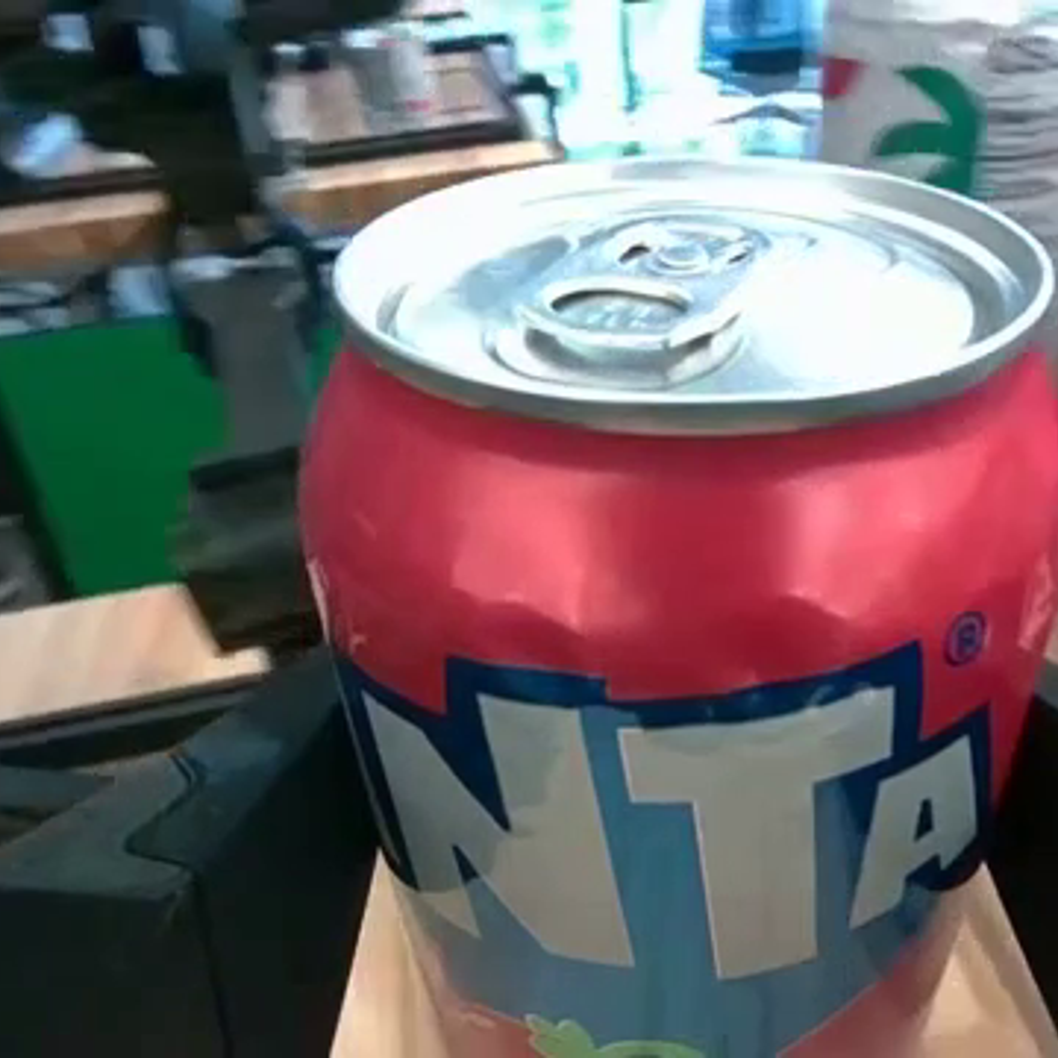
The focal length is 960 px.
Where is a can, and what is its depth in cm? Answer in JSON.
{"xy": [686, 489], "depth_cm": 6.0}
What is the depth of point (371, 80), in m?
1.47
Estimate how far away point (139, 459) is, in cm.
134.5
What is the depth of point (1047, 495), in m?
0.07
